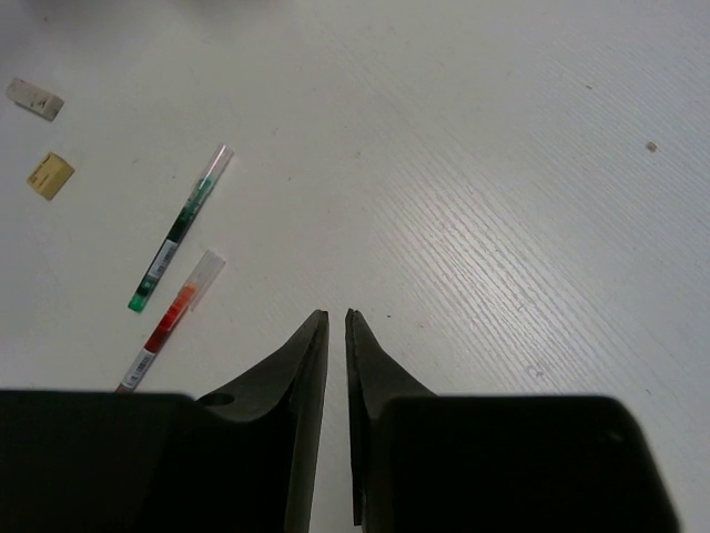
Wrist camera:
1. If you measured straight from the thin green pen located at (213,172) to the tiny tan block located at (52,172) with a ruler, what would you get in mm? Leave out the unit.
145
2. the tiny tan block located at (52,172), width
Answer in mm. Leave out the unit.
34
